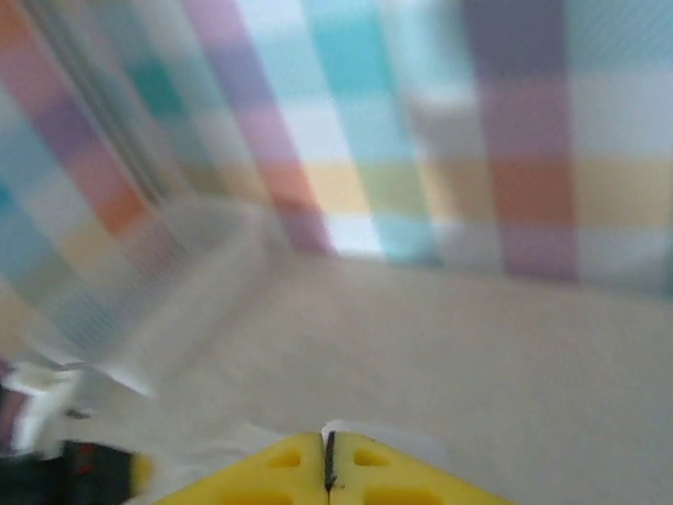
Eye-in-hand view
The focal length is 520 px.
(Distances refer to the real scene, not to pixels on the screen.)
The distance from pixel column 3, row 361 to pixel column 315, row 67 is 62 cm.
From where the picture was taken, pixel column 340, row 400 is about 59 cm away.
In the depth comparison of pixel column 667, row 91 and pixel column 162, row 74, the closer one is pixel column 667, row 91.
